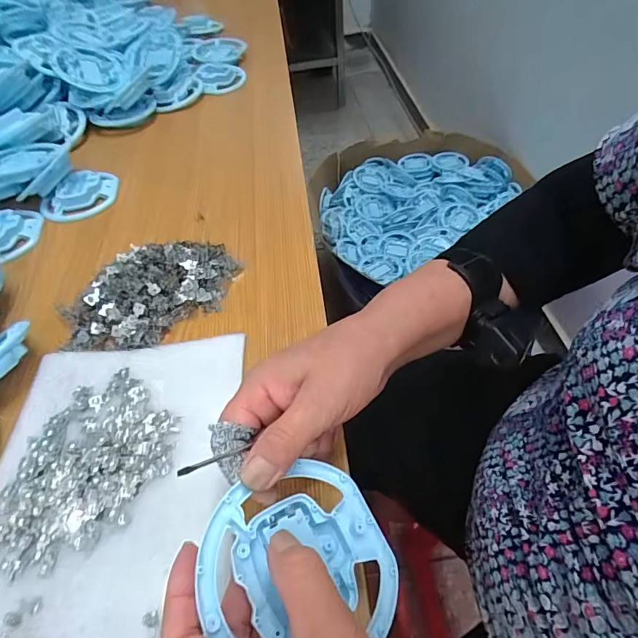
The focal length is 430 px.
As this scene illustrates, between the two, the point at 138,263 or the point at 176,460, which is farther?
the point at 138,263

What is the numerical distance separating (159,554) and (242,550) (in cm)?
9.4

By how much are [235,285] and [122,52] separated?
22.41 inches

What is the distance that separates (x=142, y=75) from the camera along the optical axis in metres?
0.718

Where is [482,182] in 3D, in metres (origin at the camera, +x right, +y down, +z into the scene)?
(0.462, -0.386, 1.210)

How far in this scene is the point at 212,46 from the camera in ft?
2.678

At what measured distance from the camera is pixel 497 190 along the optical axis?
1.210 m

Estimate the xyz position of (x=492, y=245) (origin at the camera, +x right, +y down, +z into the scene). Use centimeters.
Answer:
(15.6, -6.6, 38.4)

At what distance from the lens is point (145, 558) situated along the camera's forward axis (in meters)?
0.283

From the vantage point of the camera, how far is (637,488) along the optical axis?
0.219 metres

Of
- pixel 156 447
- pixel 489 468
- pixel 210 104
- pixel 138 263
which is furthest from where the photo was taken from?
pixel 210 104

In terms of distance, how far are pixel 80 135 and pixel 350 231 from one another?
687mm

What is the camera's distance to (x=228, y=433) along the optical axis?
0.248 m

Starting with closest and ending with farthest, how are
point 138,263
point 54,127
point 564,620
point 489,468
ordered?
point 564,620 < point 489,468 < point 138,263 < point 54,127

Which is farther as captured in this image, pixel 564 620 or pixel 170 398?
pixel 170 398

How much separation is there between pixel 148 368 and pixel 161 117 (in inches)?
20.57

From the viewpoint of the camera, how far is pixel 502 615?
30.9 cm

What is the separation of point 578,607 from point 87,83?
2.797 feet

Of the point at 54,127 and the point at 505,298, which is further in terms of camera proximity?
the point at 54,127

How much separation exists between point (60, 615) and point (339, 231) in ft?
3.384

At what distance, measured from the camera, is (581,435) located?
0.263m

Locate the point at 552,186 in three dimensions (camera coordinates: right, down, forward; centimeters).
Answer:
(20.6, -11.7, 37.9)

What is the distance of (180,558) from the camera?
0.219 meters
